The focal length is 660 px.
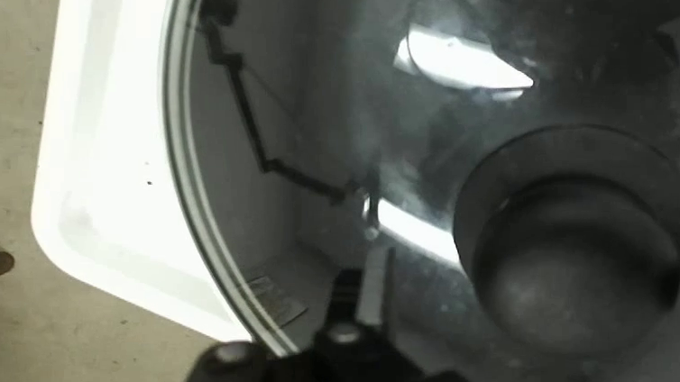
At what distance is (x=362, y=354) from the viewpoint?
114 mm

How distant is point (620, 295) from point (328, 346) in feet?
0.223

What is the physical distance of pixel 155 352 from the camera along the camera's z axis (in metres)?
1.424

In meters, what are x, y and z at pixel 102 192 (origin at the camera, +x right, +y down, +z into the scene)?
(-0.123, 0.001, 0.368)

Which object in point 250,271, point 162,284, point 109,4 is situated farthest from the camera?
point 162,284

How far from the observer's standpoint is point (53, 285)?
4.677 feet

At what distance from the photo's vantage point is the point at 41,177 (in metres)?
0.347

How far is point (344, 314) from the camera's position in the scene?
13.1cm

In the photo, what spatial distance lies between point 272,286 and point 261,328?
0.049 ft

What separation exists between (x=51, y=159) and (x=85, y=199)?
0.108 feet

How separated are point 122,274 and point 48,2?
0.925 meters

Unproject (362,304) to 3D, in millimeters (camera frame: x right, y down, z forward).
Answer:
(5, 23, 134)

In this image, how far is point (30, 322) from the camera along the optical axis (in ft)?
4.898

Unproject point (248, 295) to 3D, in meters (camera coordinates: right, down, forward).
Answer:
(-0.031, 0.037, 0.238)

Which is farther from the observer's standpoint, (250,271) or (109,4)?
(109,4)

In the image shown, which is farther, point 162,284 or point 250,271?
point 162,284

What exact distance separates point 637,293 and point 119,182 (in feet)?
0.945

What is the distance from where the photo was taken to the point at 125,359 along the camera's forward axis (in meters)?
1.459

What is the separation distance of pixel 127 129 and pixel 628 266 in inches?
10.75

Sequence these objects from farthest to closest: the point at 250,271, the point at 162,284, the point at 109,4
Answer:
1. the point at 162,284
2. the point at 109,4
3. the point at 250,271

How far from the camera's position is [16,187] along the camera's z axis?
1342 millimetres

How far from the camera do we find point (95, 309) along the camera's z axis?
1.420m
